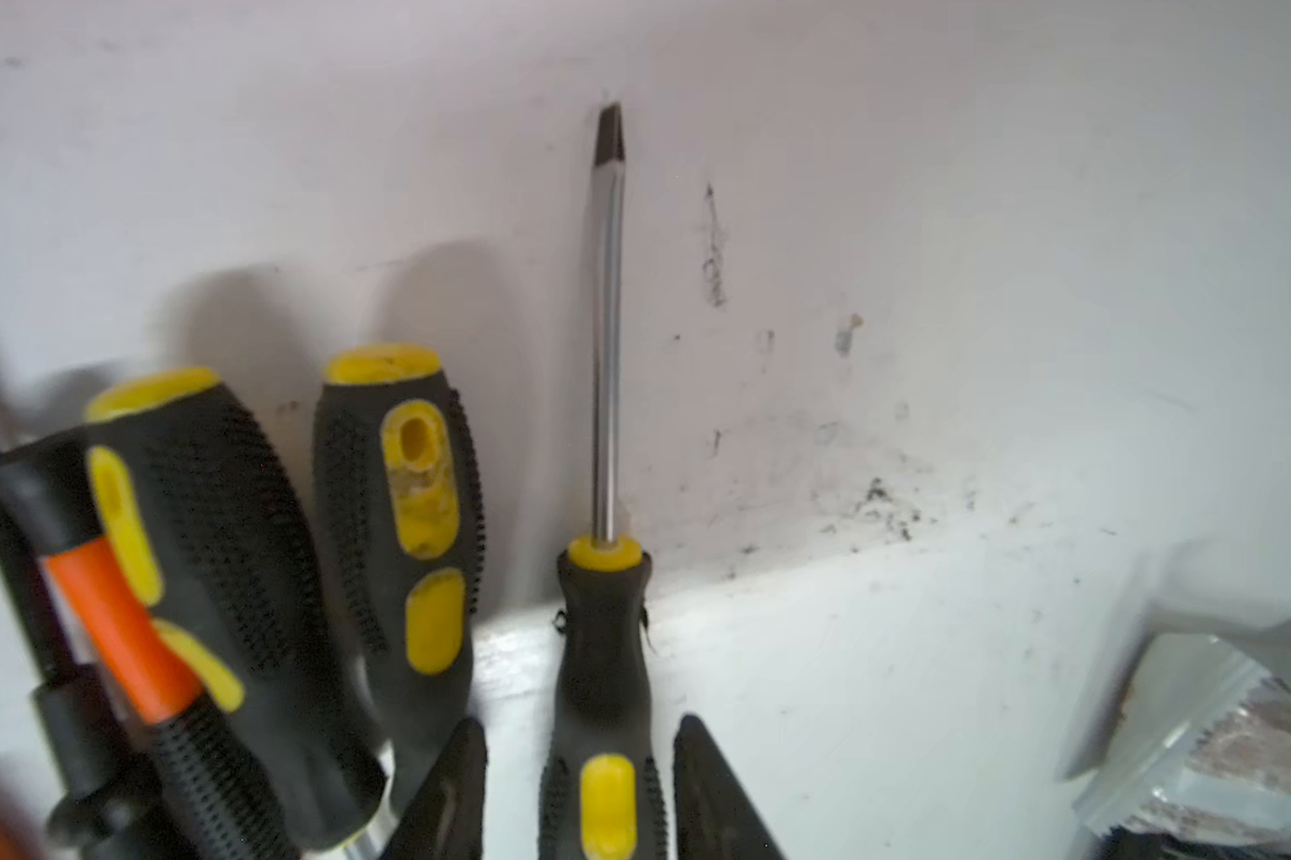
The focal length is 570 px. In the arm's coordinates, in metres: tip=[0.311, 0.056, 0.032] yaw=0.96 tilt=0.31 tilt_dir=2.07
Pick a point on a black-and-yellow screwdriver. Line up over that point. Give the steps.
Black-and-yellow screwdriver: pixel (602, 666)
Going straight down, the gripper lands at: (575, 746)
Error right in the image ≈ 0.005 m
Error up in the image ≈ 0.012 m
Image right, in the arm's axes = (cos(yaw), sin(yaw)) = (cos(0.96), sin(0.96)) = (0.574, 0.819)
Image up, in the arm's axes = (-sin(yaw), cos(yaw)) = (-0.819, 0.574)
Move = error right × image right + error up × image up = 0.005 × (0.574, 0.819) + 0.012 × (-0.819, 0.574) = (-0.007, 0.011) m
New position = tip + move = (0.311, 0.056) + (-0.007, 0.011) = (0.304, 0.067) m
Length of the move = √((-0.007)² + 0.011²) = 0.013 m
Already lined up (within 0.02 m)? 0.013 < 0.02, so yes
